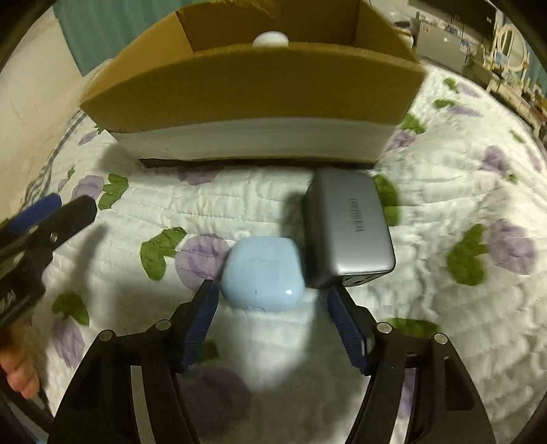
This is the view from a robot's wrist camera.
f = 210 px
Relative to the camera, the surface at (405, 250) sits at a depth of 122mm.
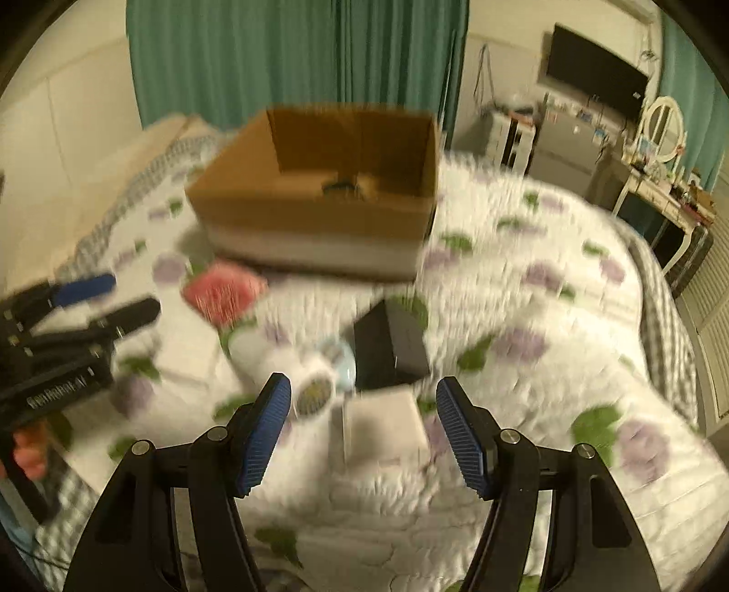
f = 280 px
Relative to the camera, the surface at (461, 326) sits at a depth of 237mm.
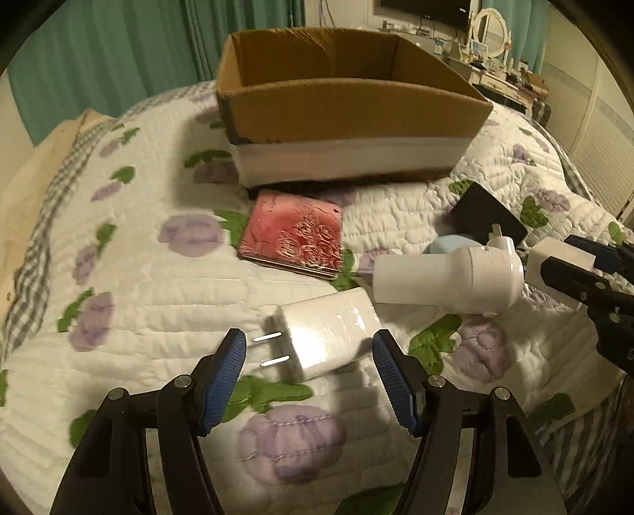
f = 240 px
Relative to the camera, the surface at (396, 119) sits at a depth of 136mm.
